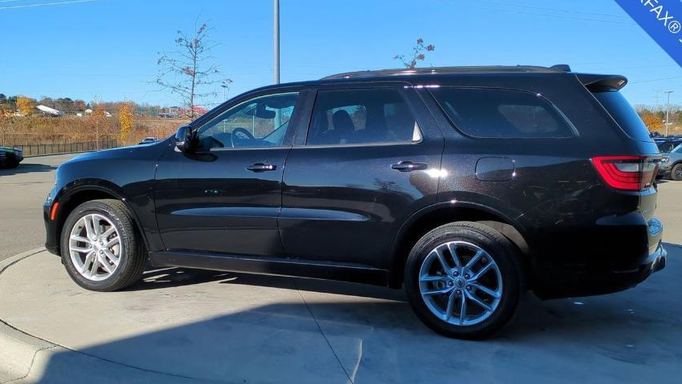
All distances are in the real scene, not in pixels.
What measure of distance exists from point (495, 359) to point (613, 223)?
45.1 inches

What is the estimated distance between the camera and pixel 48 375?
11.9ft

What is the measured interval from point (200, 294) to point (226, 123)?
1511 millimetres

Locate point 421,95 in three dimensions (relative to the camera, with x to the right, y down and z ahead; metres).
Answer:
(0.59, -0.71, 4.44)

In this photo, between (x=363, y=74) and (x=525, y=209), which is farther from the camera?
(x=363, y=74)

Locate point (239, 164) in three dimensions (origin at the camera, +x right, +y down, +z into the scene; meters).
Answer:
(-0.80, -0.22, 4.74)

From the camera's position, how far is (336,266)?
4.48 meters

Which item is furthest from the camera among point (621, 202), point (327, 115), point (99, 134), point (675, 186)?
point (99, 134)

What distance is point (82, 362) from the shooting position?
3668 mm

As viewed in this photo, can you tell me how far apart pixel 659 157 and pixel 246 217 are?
3.05 meters

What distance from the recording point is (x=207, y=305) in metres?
4.89

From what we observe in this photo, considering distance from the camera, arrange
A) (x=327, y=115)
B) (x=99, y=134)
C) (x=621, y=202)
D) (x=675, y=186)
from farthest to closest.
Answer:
(x=99, y=134)
(x=675, y=186)
(x=327, y=115)
(x=621, y=202)

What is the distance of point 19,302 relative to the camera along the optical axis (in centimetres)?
499

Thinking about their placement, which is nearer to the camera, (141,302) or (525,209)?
(525,209)

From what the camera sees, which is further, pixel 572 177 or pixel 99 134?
pixel 99 134

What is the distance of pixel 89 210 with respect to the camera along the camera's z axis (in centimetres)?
525

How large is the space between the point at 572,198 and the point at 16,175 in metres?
27.8

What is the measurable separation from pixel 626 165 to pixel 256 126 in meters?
2.80

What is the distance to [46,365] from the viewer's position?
3710mm

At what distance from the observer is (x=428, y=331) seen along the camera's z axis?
14.3 ft

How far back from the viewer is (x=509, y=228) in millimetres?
4121

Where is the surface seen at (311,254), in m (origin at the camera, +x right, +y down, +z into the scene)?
(-0.22, 0.47, 4.55)

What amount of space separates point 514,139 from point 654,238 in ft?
3.82
